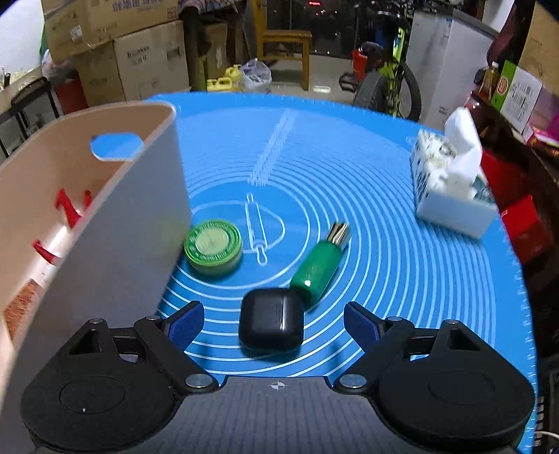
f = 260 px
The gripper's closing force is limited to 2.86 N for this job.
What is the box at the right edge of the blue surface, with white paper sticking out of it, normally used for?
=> It holds and dispenses tissues.
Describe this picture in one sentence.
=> Black gripper fingers are around a small dark square object on a blue striped surface, with two green items, a tissue box and an open white box nearby.
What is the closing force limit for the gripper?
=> The closing force limit is 2.86 N.
Hey, which is nearer the camera, the surface at [261, 187] or the point located at [318, 267]?
=> point located at [318, 267]
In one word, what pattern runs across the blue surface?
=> Stripes
